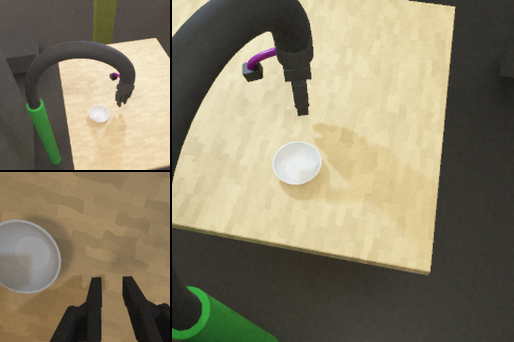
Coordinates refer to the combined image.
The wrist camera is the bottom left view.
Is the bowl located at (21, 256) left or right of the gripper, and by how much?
left by 13.3 centimeters
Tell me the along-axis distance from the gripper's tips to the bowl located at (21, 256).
5.7 centimeters
